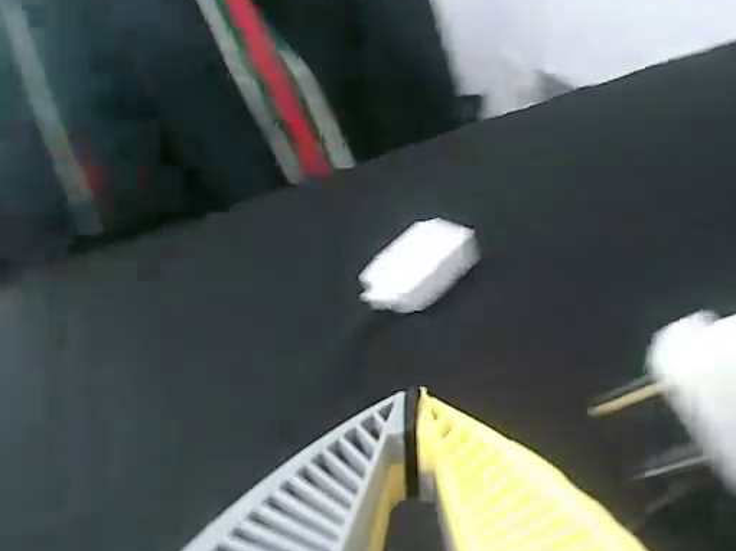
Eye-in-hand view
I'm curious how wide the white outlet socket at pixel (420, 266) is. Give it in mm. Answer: 61 millimetres
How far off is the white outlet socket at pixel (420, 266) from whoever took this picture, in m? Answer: 0.316 metres
